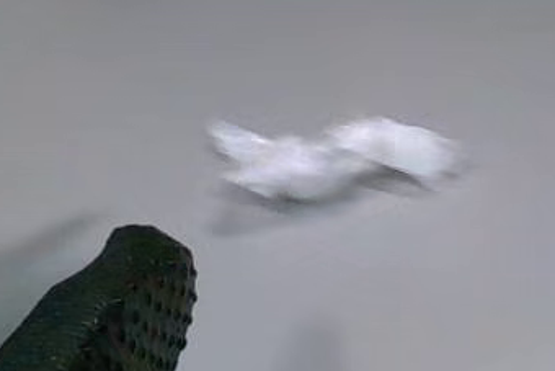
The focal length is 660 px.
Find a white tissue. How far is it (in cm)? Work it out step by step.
Position in the image: (301, 169)
Edges: (231, 162), (461, 155)
Apparent size = √((461 - 231)² + (162 - 155)²) = 230 px
Real size ≈ 10.5 cm
Distance from the camera = focal length · real size / apparent size = 660 · 10.5 / 230 = 30.1 cm
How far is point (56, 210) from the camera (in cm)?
27.8
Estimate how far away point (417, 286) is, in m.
0.235
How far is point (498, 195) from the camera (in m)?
0.280
